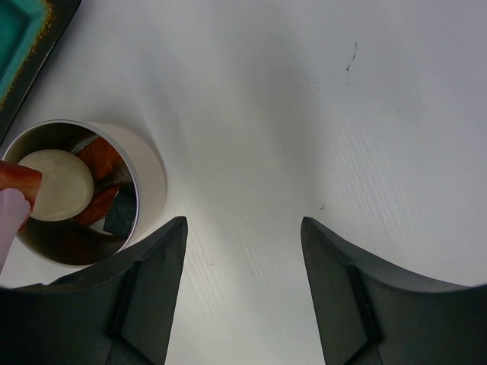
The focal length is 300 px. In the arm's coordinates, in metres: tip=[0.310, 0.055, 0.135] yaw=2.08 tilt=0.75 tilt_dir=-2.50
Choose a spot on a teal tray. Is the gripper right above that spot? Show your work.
Teal tray: pixel (33, 24)
Where the gripper would land: (261, 189)
Gap right in the picture ≈ -0.196 m
Gap up in the picture ≈ 0.144 m
Picture right, in the arm's axes = (cos(yaw), sin(yaw)) = (cos(2.08), sin(2.08)) = (-0.487, 0.873)
Picture up, in the arm's axes = (-sin(yaw), cos(yaw)) = (-0.873, -0.487)
Move = gap right * picture right + gap up * picture up = -0.196 * (-0.487, 0.873) + 0.144 * (-0.873, -0.487) = (-0.030, -0.241) m
New position = tip + move = (0.310, 0.055) + (-0.030, -0.241) = (0.280, -0.186) m
Length of the move = sqrt((-0.030)^2 + (-0.241)^2) = 0.243 m
Lined up (within 0.02 m)? 0.243 >= 0.02, so no
